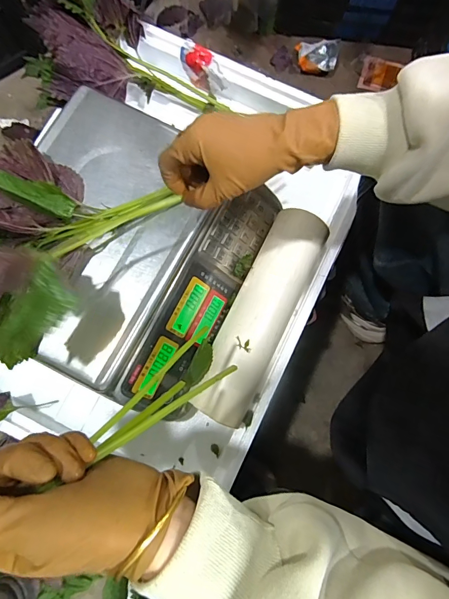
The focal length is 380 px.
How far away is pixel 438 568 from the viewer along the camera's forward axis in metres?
0.273

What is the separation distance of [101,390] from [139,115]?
0.338 metres

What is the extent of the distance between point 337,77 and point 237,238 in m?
0.680

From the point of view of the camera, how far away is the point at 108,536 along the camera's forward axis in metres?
0.195

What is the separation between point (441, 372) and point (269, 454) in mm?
436

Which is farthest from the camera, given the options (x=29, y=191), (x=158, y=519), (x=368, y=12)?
(x=368, y=12)

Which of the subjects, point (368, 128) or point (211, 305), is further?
point (211, 305)

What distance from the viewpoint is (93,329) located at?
428 millimetres

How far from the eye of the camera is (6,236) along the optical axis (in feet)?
1.358

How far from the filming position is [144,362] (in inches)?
17.79

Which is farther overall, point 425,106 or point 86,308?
point 86,308

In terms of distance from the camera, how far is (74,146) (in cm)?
46.8

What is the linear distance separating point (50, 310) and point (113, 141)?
0.811 ft

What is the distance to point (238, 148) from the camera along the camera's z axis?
317 millimetres

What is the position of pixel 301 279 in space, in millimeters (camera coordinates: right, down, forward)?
(98, -25, 489)

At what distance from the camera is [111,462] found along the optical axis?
24.0 centimetres

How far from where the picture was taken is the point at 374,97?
311 mm

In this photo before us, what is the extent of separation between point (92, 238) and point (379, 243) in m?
0.347

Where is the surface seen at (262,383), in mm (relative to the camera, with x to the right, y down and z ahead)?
(49, 108, 495)

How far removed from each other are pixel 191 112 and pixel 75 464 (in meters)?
0.562

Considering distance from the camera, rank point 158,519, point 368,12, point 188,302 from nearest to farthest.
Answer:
point 158,519, point 188,302, point 368,12

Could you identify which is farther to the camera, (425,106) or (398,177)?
(398,177)

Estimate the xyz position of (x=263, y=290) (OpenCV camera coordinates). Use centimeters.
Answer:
(4.8, -1.2, 47.4)
